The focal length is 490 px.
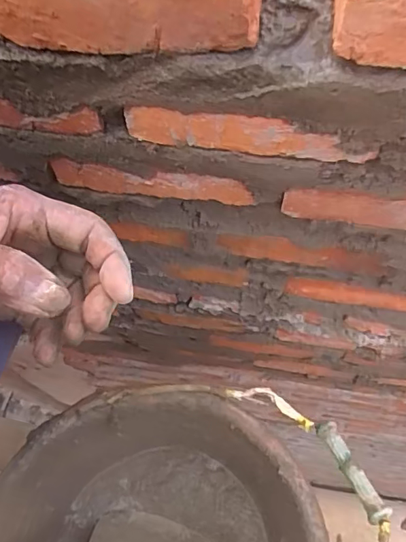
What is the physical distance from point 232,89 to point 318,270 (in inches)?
9.13

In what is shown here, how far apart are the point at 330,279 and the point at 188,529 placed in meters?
0.293

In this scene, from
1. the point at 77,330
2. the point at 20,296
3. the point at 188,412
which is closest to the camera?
the point at 20,296

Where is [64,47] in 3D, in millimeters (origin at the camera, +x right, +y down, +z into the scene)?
(-74, -120, 256)

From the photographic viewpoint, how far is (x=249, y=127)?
0.286m

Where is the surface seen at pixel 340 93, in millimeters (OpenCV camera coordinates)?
(71, -92, 250)

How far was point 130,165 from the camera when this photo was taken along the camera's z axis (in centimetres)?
33.9

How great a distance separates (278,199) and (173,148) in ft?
0.286

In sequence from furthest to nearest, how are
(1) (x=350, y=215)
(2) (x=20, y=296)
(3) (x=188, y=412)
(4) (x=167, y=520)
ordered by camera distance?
(4) (x=167, y=520), (3) (x=188, y=412), (1) (x=350, y=215), (2) (x=20, y=296)

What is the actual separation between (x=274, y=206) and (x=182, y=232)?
0.089 m

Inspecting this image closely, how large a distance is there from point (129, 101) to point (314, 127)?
10.9 centimetres

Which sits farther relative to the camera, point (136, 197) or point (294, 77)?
point (136, 197)

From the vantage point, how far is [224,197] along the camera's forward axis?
36.2 cm

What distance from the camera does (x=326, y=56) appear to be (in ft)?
0.828

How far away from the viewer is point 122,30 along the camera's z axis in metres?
0.241

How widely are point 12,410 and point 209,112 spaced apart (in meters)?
0.541

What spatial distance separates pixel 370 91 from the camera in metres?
0.248

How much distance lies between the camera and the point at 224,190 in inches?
13.90

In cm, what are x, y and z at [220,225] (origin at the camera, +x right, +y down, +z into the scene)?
(1.5, -3.8, 40.4)

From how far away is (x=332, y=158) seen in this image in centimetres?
30.1

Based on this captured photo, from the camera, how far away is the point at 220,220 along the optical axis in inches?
15.67

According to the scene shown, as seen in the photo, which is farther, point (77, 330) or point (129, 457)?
point (129, 457)

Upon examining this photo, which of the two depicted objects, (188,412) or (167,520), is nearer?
(188,412)
